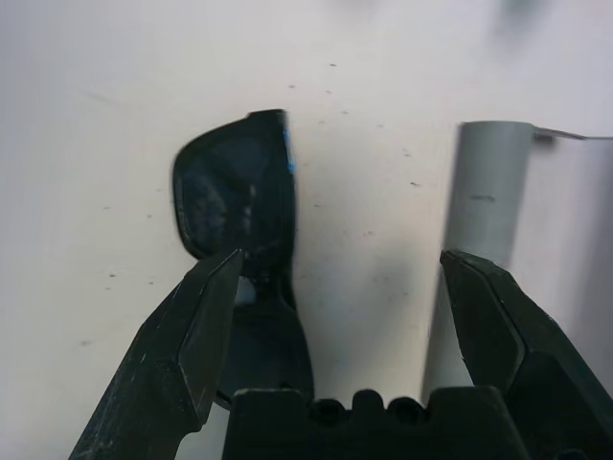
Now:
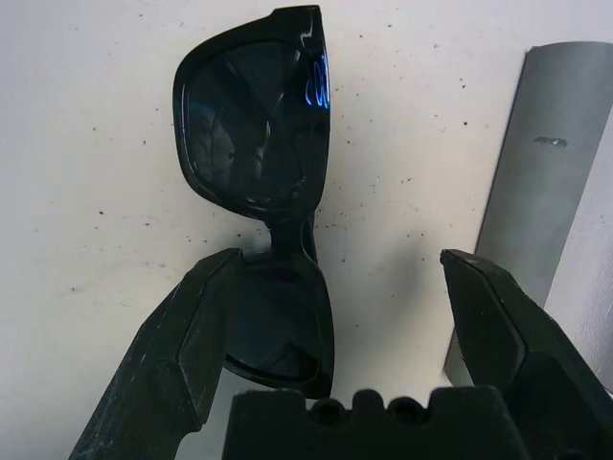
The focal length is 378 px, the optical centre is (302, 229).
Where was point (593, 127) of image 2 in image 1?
[513, 185]
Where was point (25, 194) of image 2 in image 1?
[48, 263]
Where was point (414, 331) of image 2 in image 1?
[388, 364]
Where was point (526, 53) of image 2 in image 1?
[458, 126]
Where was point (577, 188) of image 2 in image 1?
[508, 234]
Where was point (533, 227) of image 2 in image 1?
hidden
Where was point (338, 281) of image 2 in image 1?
[316, 323]
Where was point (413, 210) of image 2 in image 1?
[376, 258]
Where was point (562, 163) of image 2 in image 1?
[493, 214]
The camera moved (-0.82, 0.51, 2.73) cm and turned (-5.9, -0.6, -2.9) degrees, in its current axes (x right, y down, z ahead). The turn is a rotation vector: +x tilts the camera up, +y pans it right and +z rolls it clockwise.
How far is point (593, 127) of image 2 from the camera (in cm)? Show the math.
Match in image 1: (513, 185)
Lens distortion: small
With the camera's turn undone = (513, 185) rotated by (5.9, 0.6, 2.9) degrees = (525, 156)
Disparity in x = 525 - 593 = -68 px
Pixels from centre = 525 - 302 = 223 px
Depth = (focal length * move right - pixels from centre * move ahead) / disparity = (378 * (-0.82) - 223 * 2.73) / (-68) = (-309.96 - 608.79) / (-68) = -918.75 / (-68) = 13.5 cm
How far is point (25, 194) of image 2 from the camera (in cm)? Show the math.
Match in image 1: (48, 263)
Lens distortion: small
With the camera's turn undone = (48, 263) rotated by (5.9, 0.6, 2.9) degrees = (54, 211)
Disparity in x = 54 - 25 = 29 px
Pixels from centre = 54 - 302 = -248 px
Depth = (focal length * move right - pixels from centre * move ahead) / disparity = (378 * (-0.82) - (-248) * 2.73) / 29 = (-309.96 - (-677.04)) / 29 = 367.08 / 29 = 12.7 cm
